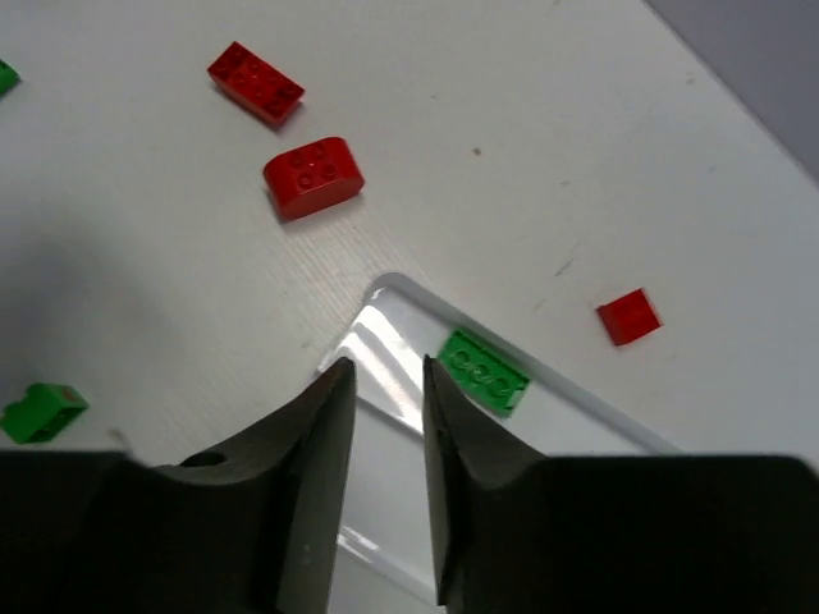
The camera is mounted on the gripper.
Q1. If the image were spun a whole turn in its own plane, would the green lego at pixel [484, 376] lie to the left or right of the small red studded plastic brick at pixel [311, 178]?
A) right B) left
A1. A

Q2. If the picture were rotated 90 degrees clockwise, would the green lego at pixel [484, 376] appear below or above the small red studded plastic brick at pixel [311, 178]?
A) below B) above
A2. A

